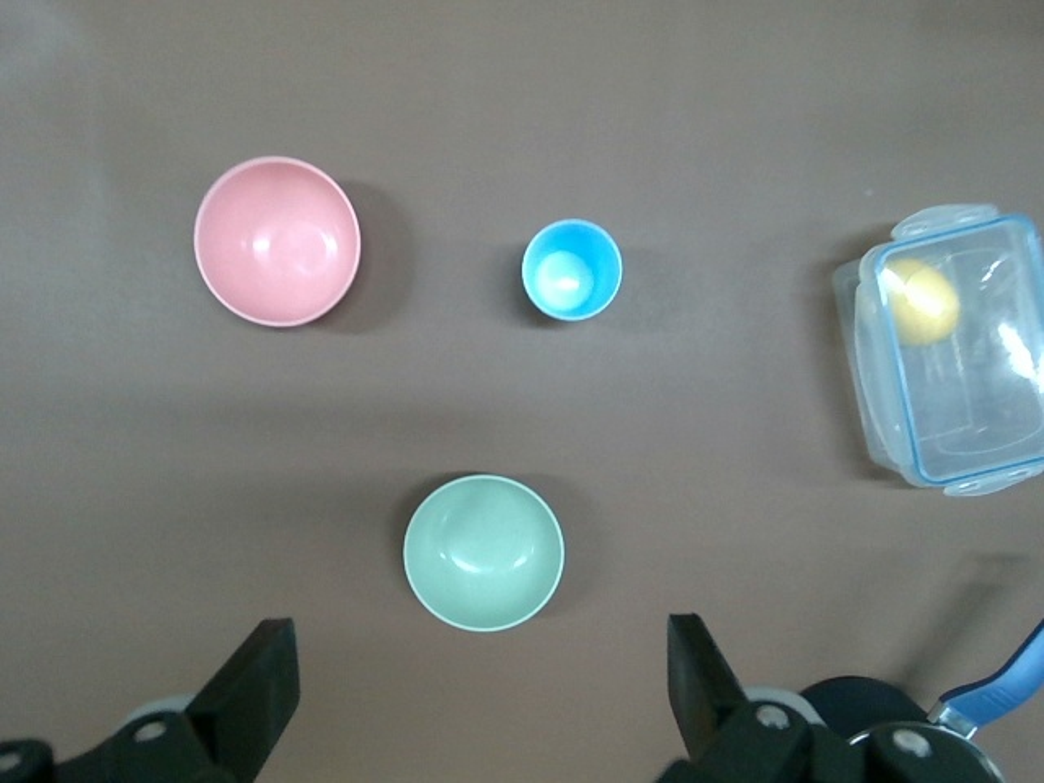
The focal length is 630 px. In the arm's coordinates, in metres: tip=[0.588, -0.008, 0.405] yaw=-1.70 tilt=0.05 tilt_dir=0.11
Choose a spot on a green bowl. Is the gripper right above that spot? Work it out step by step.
Green bowl: at (483, 553)
Spot straight below the gripper: (515, 430)
Error right in the image ≈ -0.031 m
Error up in the image ≈ -0.109 m
Image right, in the arm's axes = (cos(yaw), sin(yaw)) = (cos(-1.70), sin(-1.70)) = (-0.129, -0.992)
Image up, in the arm's axes = (-sin(yaw), cos(yaw)) = (0.992, -0.129)
Move = error right * image right + error up * image up = -0.031 * (-0.129, -0.992) + (-0.109) * (0.992, -0.129) = (-0.104, 0.045) m
New position = tip + move = (0.588, -0.008) + (-0.104, 0.045) = (0.484, 0.037) m
Distance to move = sqrt((-0.104)^2 + 0.045^2) = 0.113 m
Lined up (within 0.02 m)? 0.113 >= 0.02, so no
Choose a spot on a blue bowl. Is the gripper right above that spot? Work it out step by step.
Blue bowl: at (571, 261)
Spot straight below the gripper: (515, 430)
Error right in the image ≈ 0.051 m
Error up in the image ≈ 0.148 m
Image right, in the arm's axes = (cos(yaw), sin(yaw)) = (cos(-1.70), sin(-1.70)) = (-0.129, -0.992)
Image up, in the arm's axes = (-sin(yaw), cos(yaw)) = (0.992, -0.129)
Move = error right * image right + error up * image up = 0.051 * (-0.129, -0.992) + 0.148 * (0.992, -0.129) = (0.140, -0.070) m
New position = tip + move = (0.588, -0.008) + (0.140, -0.070) = (0.728, -0.078) m
Distance to move = sqrt(0.140^2 + (-0.070)^2) = 0.157 m
Lined up (within 0.02 m)? 0.157 >= 0.02, so no
